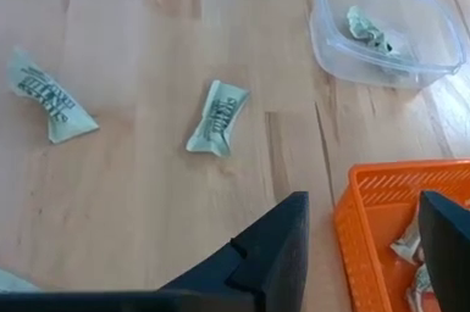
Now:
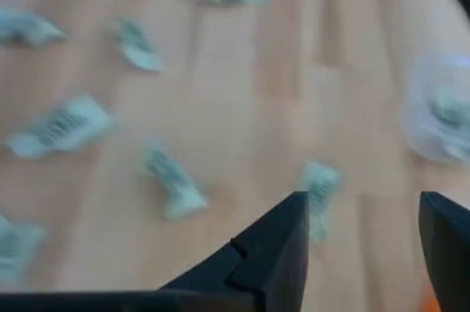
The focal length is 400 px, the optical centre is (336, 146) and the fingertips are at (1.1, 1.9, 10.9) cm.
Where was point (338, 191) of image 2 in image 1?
[244, 109]
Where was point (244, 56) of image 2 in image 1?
out of view
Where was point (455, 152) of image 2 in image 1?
[364, 70]
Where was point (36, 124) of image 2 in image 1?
out of view
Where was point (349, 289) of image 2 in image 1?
[259, 203]
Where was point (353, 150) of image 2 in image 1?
[259, 69]
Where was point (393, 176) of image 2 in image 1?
[302, 93]
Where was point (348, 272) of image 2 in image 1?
[256, 186]
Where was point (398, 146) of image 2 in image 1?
[307, 64]
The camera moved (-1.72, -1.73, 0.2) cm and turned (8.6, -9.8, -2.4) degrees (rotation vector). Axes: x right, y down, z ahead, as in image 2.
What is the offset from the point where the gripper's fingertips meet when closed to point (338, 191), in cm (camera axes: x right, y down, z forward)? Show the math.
In image 1: (244, 109)
Lens distortion: small
Corrected for the turn = (244, 109) rotated by (-8.6, 9.8, 2.4) degrees = (315, 167)
Disparity in y = 167 - 191 = -24 px
Pixels from centre = 167 - 146 = 21 px
Depth = (focal length * move down - pixels from centre * move ahead) / disparity = (400 * (-1.73) - 21 * 0.2) / (-24) = (-692 - 4.2) / (-24) = -696.2 / (-24) = 29.0 cm
Right of the camera = (x - centre x) * depth / focal length = (338 - 336) * 29.0 / 400 = 0.1 cm
Down from the camera = (y - centre y) * depth / focal length = (191 - 146) * 29.0 / 400 = 3.3 cm
Offset = (right, down, depth) - fingertips = (0.1, 3.3, 29.0) - (1.1, 1.9, 10.9) = (-1.0, 1.4, 18.1) cm
Would closing now pinch that exact spot? no
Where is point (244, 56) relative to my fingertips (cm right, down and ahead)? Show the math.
In image 1: out of view, so can't triangulate
Depth by eye ≈ 34.2 cm
Right of the camera = (x - centre x) * depth / focal length = (244 - 336) * 34.2 / 400 = -7.9 cm
Down from the camera = (y - centre y) * depth / focal length = (56 - 146) * 34.2 / 400 = -7.7 cm
Offset = (right, down, depth) - fingertips = (-7.9, -7.7, 34.2) - (1.1, 1.9, 10.9) = (-9.0, -9.6, 23.3) cm
Would closing now pinch that exact spot? no
